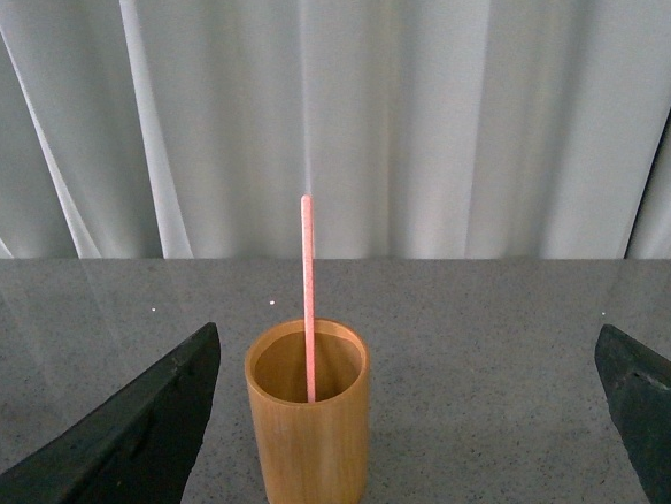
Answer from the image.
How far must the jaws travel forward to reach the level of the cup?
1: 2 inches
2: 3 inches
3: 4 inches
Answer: 3
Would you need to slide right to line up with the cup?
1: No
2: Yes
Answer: 1
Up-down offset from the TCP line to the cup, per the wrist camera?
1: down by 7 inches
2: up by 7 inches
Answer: 1
